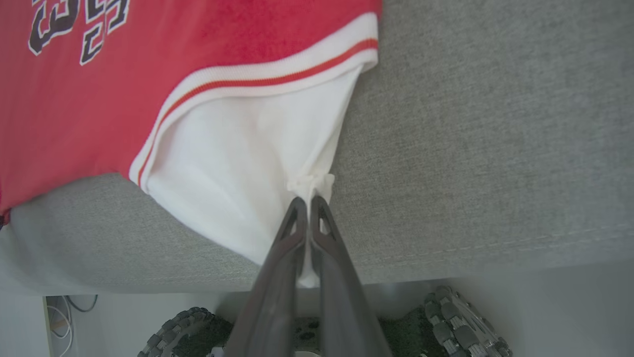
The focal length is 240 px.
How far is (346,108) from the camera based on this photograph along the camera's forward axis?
0.108 metres

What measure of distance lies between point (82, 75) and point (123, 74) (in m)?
0.050

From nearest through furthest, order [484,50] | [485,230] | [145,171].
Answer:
1. [484,50]
2. [485,230]
3. [145,171]

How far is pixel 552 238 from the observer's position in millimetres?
107

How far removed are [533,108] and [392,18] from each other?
0.066 metres

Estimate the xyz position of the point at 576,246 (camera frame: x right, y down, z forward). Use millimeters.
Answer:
(121, 32, 106)

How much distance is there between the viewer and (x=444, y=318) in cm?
27.9

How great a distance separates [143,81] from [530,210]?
0.695ft

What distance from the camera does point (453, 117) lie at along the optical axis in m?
0.098

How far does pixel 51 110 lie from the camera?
18.3 centimetres

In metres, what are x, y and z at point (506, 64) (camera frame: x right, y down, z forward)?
(0.072, -0.042, 0.089)

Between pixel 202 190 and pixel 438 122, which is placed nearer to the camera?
pixel 438 122

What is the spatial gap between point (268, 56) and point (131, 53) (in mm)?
99

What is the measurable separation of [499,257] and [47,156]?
12.52 inches

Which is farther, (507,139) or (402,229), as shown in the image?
(402,229)

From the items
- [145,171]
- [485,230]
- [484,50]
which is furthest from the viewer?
[145,171]

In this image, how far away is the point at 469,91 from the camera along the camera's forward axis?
94 millimetres

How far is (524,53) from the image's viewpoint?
0.087 metres

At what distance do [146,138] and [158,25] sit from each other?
0.064 meters

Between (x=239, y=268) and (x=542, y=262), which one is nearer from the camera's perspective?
(x=542, y=262)

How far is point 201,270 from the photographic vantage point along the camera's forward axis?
0.172m

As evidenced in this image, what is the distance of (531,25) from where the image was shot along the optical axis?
8.5 centimetres

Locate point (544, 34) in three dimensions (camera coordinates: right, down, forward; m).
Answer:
(0.083, -0.052, 0.084)
